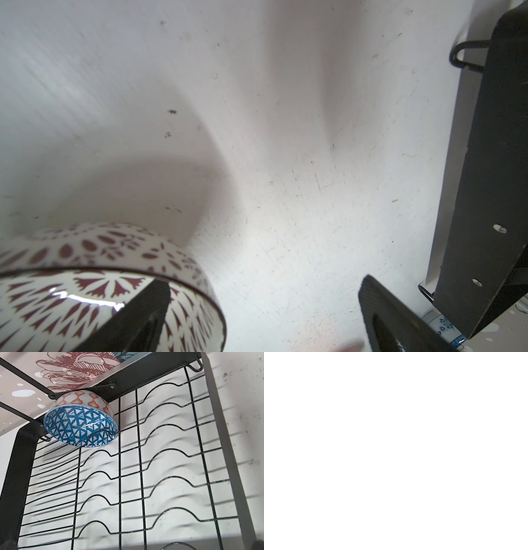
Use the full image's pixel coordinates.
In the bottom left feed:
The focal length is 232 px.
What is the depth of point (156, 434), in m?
0.333
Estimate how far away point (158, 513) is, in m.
0.287
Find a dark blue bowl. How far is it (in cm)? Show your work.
Pixel: (80, 420)
Edges: (43, 418), (114, 418)
Size in pixels = 114 - 43 = 71 px
True size ~ 10.8 cm
Distance from the camera = focal length * true size / size in pixels = 232 * 10.8 / 71 = 35.3 cm
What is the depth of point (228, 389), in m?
0.322
